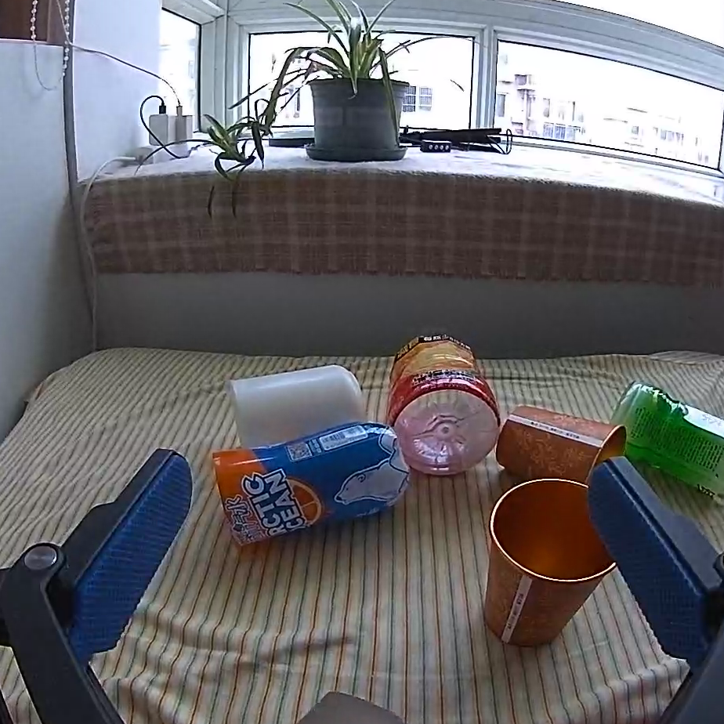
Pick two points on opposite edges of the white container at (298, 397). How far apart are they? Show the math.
True size ≈ 9.6 cm
Edge pixels: (233, 415), (362, 394)
Apparent size = √((362 - 233)² + (415 - 394)²) = 131 px
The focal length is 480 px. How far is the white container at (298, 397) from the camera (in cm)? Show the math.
Distance = focal length × true size / apparent size = 480 × 9.6 / 131 = 35.2 cm
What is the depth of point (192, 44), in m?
1.02
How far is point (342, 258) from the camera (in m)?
0.59
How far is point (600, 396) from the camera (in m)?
0.46
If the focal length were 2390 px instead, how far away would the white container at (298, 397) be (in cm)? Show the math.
Distance = focal length × true size / apparent size = 2390 × 9.6 / 131 = 175.1 cm
